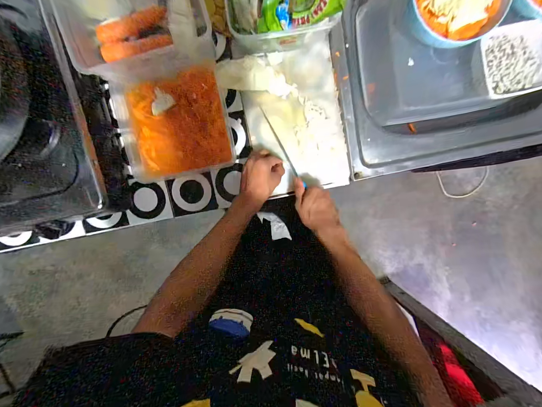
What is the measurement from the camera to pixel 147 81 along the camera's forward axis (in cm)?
43.6

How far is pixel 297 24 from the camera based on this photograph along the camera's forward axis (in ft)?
1.246

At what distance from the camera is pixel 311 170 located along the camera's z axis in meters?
0.507

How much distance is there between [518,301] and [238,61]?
2015 mm

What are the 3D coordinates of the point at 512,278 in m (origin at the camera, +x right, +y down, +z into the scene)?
(1.422, 0.442, 1.351)

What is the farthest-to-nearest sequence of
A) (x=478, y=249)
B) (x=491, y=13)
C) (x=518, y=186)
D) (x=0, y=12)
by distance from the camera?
(x=478, y=249) > (x=518, y=186) > (x=491, y=13) > (x=0, y=12)

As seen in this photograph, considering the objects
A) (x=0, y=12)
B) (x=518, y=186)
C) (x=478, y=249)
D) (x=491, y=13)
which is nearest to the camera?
(x=0, y=12)

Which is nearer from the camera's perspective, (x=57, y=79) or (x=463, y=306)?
(x=57, y=79)

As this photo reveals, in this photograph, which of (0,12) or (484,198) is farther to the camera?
(484,198)

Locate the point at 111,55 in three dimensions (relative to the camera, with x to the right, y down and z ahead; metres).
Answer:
(-0.311, -0.287, 0.446)

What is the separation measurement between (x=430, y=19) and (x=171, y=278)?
1.937 ft

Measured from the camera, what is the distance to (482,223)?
129.3 centimetres

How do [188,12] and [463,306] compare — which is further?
[463,306]

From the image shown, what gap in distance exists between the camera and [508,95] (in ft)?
1.344

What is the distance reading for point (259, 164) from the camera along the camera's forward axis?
0.433m

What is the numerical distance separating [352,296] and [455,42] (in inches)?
17.93

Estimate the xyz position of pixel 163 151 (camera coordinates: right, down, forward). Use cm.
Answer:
(-21.8, -10.5, 46.6)

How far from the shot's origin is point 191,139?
0.471m

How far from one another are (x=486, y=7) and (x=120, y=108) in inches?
25.46

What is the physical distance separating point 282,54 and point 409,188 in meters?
1.114

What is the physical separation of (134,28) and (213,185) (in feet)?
1.120

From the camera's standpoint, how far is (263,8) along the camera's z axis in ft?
1.251

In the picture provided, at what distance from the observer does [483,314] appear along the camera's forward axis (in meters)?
1.438
